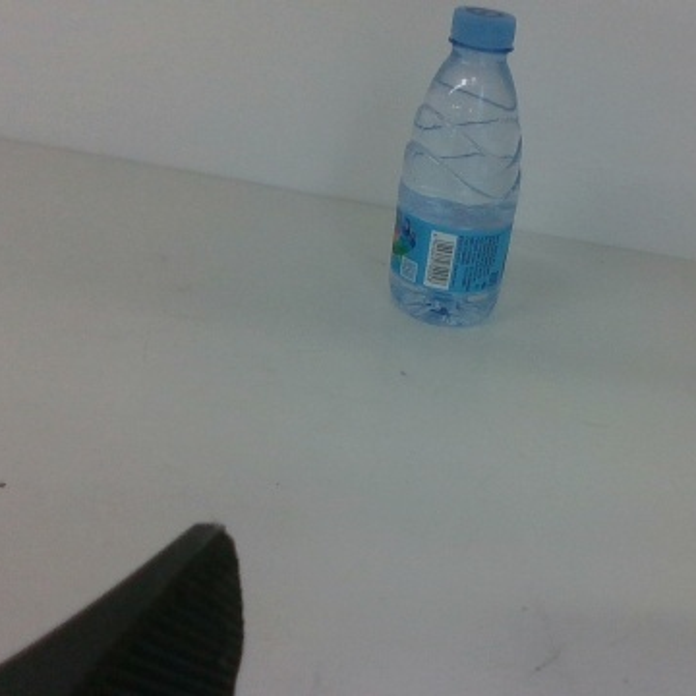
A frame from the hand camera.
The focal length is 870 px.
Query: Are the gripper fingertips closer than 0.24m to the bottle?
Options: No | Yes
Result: No
